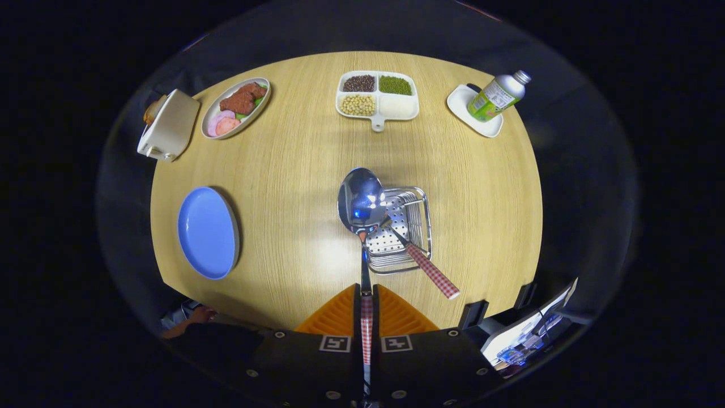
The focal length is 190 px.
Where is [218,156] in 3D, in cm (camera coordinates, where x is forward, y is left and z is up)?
(29.7, 33.3, 14.2)

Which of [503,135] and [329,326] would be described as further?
[503,135]

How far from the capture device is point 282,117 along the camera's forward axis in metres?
0.30

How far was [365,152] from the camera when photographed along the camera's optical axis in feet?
0.98

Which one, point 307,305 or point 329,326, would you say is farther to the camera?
point 307,305

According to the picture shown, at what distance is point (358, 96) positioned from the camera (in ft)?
0.94

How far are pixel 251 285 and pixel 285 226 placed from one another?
0.17m

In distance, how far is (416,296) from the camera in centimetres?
29.6

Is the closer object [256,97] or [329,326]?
[329,326]

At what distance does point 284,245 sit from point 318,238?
2.59 inches

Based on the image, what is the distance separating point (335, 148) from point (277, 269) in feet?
0.88

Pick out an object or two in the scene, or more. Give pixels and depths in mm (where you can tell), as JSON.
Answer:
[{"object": "spoon", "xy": [361, 199]}, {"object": "wooden table", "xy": [294, 170], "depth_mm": 298}]

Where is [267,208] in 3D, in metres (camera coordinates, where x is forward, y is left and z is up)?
(0.296, 0.177, 0.005)

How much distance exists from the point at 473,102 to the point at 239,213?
52.7 cm

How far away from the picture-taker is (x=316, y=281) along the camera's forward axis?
0.964ft

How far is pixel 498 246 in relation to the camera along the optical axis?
0.30 metres

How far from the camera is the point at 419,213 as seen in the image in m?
0.29

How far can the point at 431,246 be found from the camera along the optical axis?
28.5 cm
